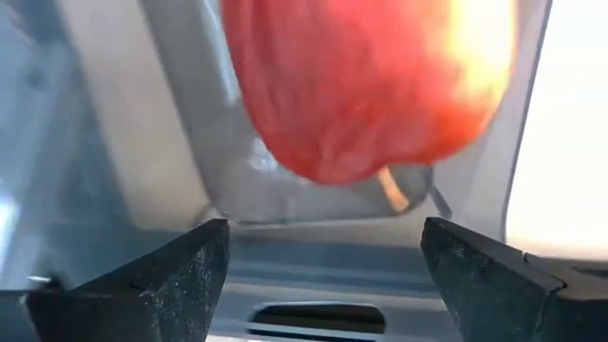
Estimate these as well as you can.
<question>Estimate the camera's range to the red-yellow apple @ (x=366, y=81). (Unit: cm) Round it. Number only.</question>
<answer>8</answer>
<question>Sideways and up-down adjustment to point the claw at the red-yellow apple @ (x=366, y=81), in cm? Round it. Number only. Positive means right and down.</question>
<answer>(+1, -5)</answer>
